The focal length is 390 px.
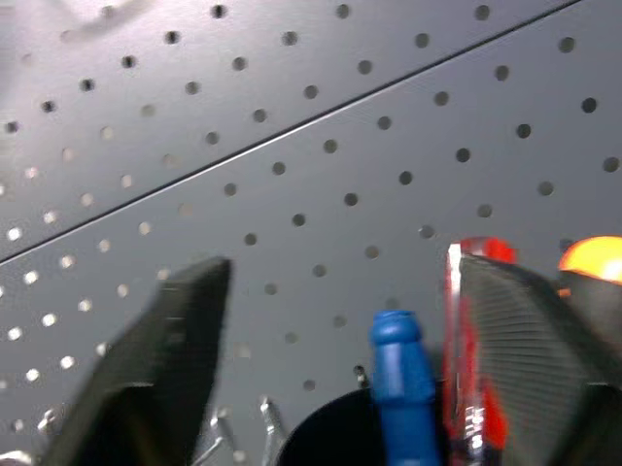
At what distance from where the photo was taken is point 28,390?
23.7cm

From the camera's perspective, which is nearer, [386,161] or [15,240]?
[386,161]

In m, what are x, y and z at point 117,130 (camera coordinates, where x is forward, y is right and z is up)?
(0.216, -0.110, 0.059)

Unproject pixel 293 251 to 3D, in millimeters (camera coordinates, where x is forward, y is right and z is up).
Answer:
(207, -9, -9)

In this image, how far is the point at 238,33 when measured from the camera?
0.656 ft

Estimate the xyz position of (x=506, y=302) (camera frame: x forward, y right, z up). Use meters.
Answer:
(0.079, 0.041, -0.014)

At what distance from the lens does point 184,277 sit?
0.086 meters

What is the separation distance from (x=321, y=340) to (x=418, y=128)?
121 millimetres

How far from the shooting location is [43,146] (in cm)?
22.4

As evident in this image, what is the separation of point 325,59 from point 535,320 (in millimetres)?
167

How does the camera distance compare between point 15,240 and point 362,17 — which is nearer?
point 362,17

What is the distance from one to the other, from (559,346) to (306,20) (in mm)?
188

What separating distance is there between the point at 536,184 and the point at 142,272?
21.5 cm

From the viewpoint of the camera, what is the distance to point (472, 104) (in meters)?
0.184

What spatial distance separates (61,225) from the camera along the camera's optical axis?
0.227 metres

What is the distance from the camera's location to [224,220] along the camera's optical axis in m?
0.211

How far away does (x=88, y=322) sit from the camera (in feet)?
0.749

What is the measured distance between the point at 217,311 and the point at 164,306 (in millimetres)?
16

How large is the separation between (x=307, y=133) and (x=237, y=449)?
0.591ft

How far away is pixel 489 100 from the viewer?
183 millimetres

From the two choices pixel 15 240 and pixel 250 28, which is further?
pixel 15 240
